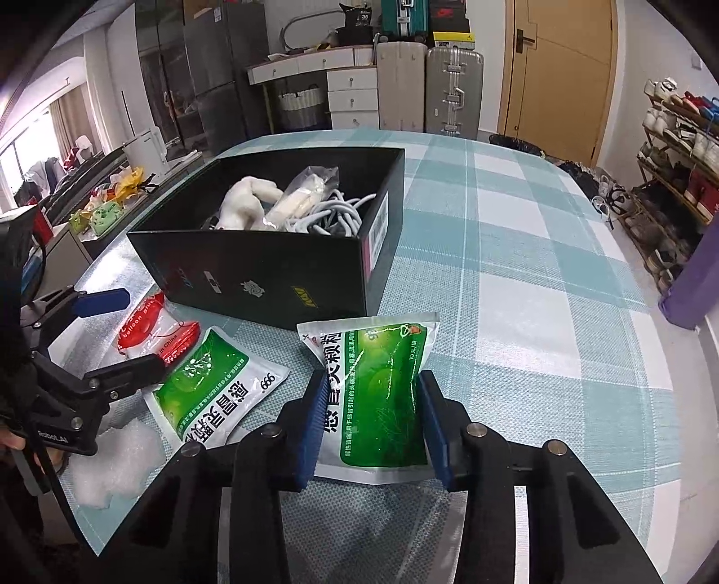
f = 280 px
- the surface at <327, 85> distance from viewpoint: 1.463 m
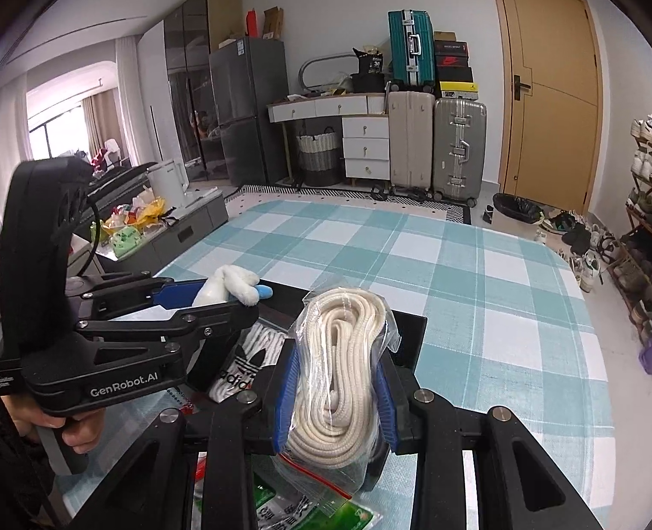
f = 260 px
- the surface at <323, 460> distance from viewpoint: 0.081 m
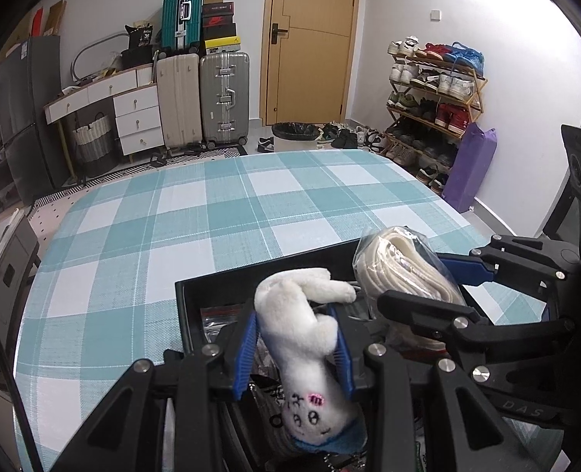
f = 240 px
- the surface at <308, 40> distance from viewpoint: 1.645 m
